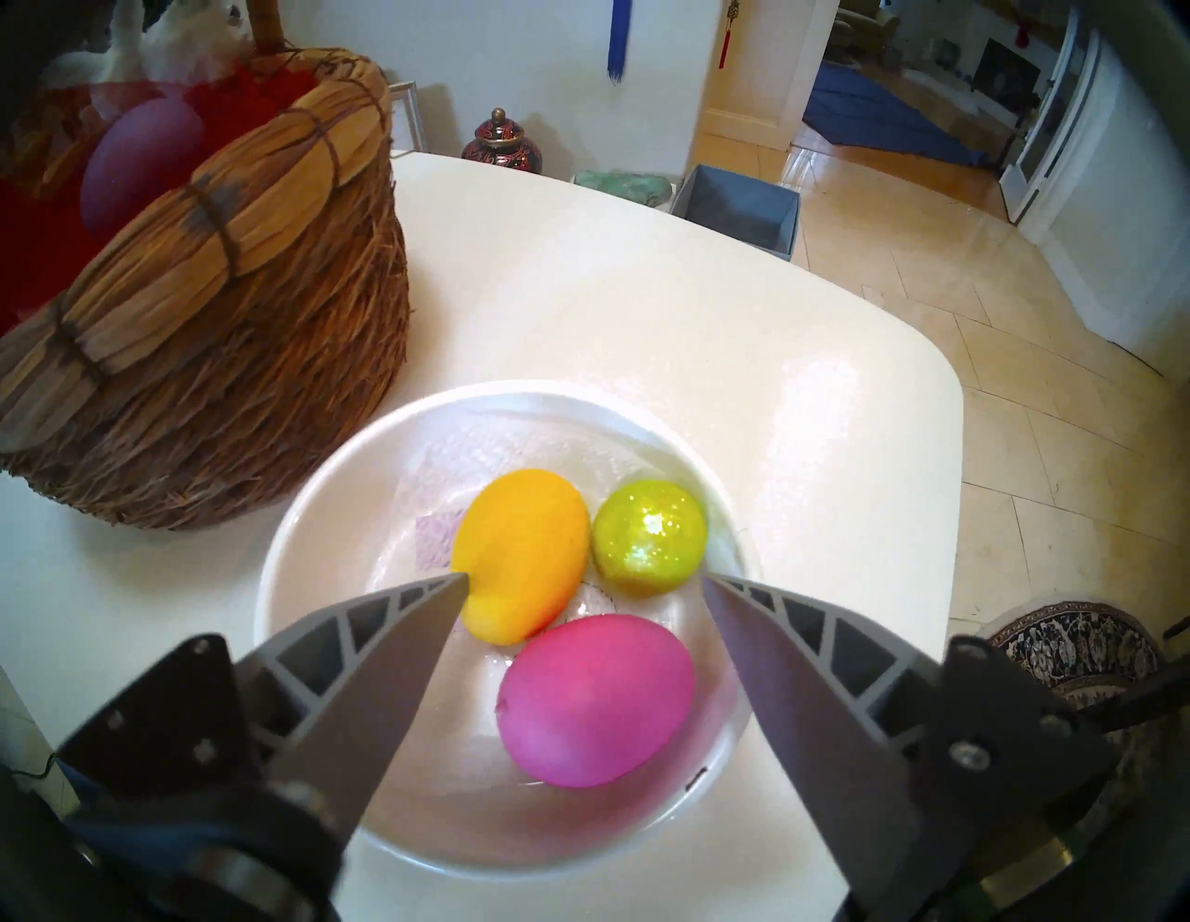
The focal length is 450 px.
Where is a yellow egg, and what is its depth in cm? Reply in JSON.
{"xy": [522, 559], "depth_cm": 13.1}
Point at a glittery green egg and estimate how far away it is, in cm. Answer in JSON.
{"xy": [648, 536], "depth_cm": 12.9}
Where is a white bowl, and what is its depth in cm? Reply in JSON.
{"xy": [309, 516], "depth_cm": 12.9}
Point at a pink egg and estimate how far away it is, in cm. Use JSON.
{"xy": [596, 698], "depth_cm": 10.4}
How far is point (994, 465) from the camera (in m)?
1.18
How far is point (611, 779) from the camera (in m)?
0.10
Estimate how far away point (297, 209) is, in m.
0.11
